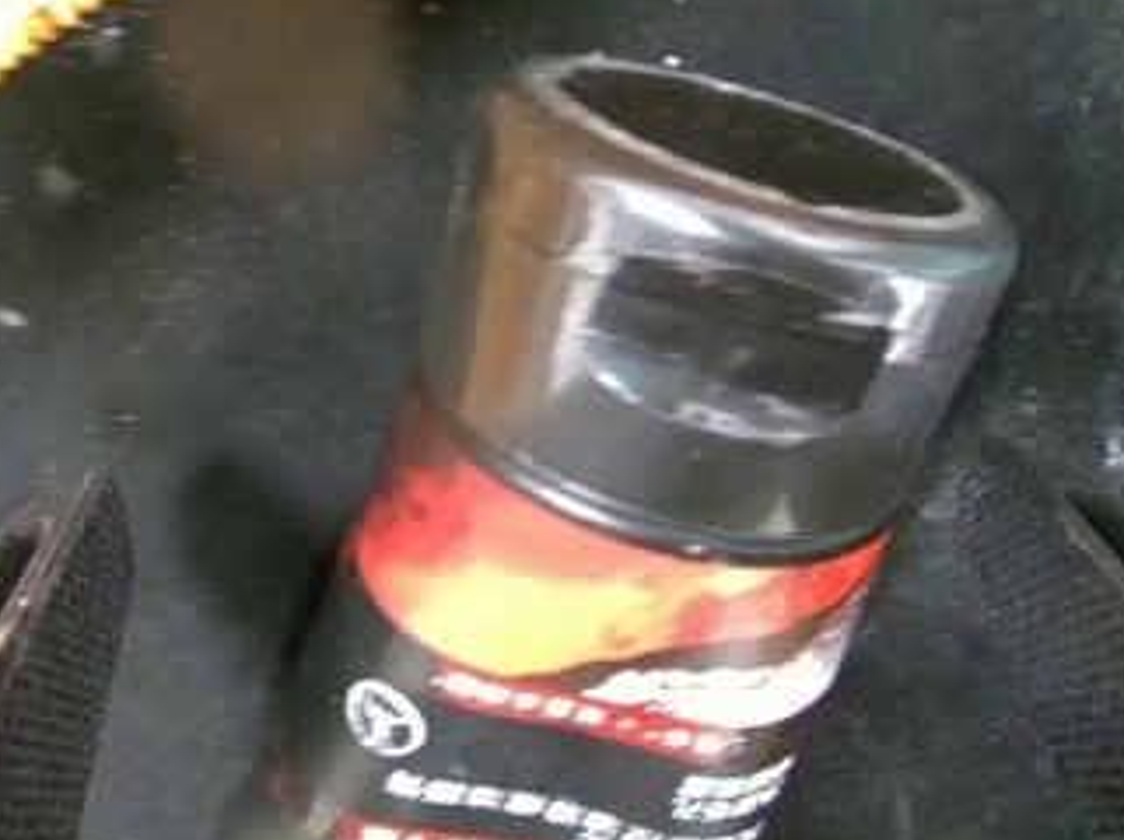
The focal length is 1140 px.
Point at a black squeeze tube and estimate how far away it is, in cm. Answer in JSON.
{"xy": [730, 271], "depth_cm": 8.3}
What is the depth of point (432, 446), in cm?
10.2
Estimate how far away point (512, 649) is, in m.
0.104
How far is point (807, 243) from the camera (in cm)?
8.2
